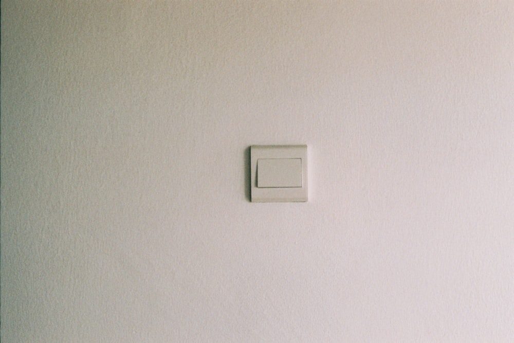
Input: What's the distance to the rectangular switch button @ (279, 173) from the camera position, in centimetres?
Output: 70.5 centimetres.
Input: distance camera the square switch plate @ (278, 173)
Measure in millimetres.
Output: 705 millimetres.
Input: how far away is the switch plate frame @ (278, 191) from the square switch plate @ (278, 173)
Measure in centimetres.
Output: 2.6 centimetres.
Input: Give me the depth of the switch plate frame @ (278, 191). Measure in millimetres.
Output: 705 millimetres.
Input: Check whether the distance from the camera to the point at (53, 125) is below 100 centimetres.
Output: Yes.
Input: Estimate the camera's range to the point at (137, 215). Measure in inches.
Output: 28.1 inches.
